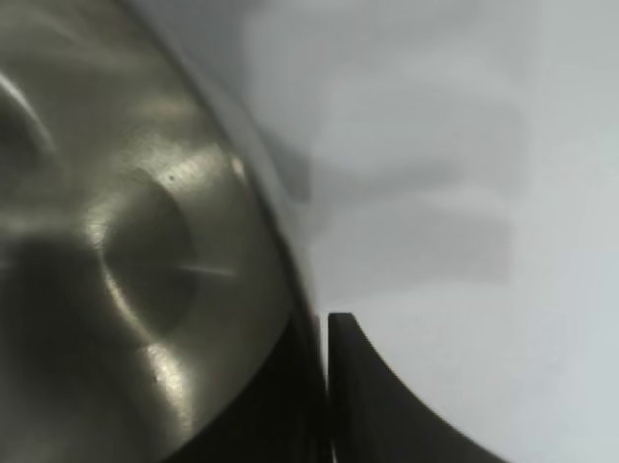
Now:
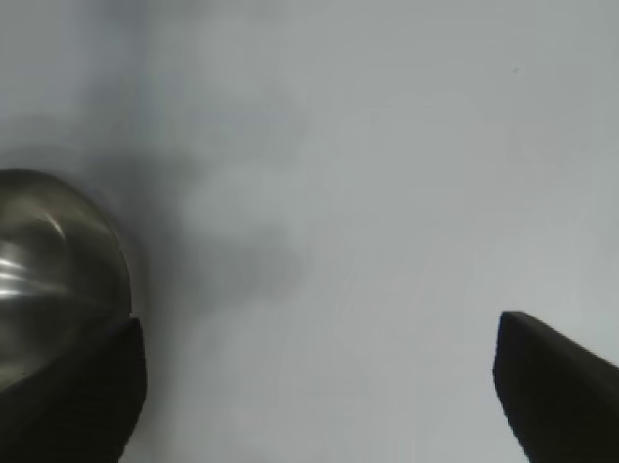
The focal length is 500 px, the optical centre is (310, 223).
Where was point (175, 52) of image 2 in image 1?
out of view
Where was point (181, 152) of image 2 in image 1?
[224, 32]
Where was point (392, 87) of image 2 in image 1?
out of view
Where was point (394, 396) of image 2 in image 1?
out of view
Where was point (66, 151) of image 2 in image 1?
out of view
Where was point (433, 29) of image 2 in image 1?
out of view
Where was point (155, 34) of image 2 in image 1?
out of view
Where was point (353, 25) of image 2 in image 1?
out of view
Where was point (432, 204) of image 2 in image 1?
out of view
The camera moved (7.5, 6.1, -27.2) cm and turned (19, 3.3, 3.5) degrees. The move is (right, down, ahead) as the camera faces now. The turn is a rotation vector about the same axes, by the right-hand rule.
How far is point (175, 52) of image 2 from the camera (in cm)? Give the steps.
In image 1: out of view, so can't triangulate
Depth by eye ~ 47.1 cm
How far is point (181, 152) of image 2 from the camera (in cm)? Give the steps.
In image 1: (224, 32)
Lens distortion: small
Without the rotation = (224, 32) rotated by (-19, -3.3, -3.5) degrees = (194, 211)
Disparity in y = 211 - 152 = 59 px
Pixels from centre = 211 - 223 = -12 px
Depth = (focal length * move down - pixels from centre * move ahead) / disparity = (500 * 6.1 - (-12) * (-27.2)) / 59 = (3050 - 326.4) / 59 = 2723.6 / 59 = 46.2 cm
